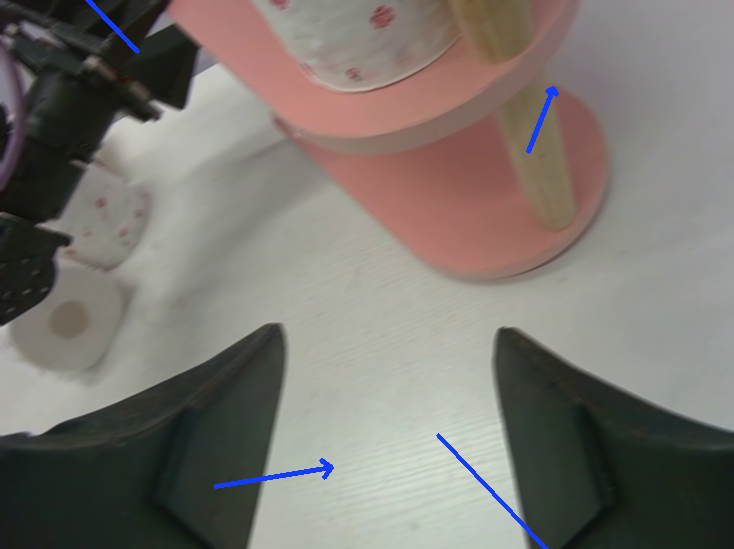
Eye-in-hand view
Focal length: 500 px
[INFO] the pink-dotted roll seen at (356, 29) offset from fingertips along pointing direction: 12.9 centimetres
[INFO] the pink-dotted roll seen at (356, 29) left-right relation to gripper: left
